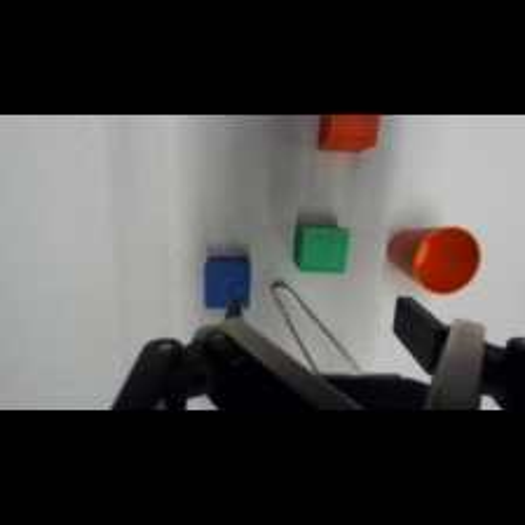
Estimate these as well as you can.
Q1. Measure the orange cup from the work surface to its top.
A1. 3.2 inches

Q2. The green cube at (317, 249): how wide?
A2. 2.3 inches

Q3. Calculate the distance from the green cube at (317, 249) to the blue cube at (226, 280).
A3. 4.5 inches

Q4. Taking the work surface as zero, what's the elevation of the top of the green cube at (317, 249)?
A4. 2.0 inches

